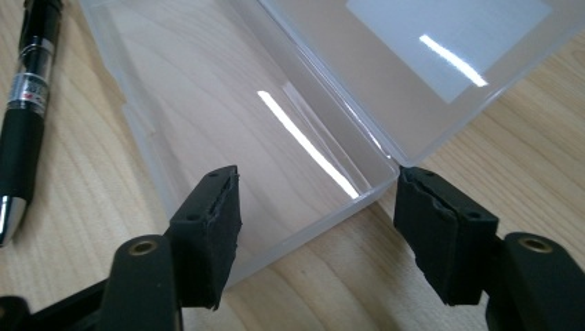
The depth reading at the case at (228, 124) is 13.0 centimeters.
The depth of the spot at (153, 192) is 11.5 centimeters.
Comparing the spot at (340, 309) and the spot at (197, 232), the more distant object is the spot at (340, 309).
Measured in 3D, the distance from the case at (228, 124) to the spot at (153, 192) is 4.1 centimeters.
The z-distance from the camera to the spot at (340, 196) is 11.6 centimeters.
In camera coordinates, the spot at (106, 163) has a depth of 12.1 centimeters.
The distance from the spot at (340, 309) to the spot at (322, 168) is 5.1 centimeters.
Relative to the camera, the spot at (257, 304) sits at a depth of 9.8 centimeters.
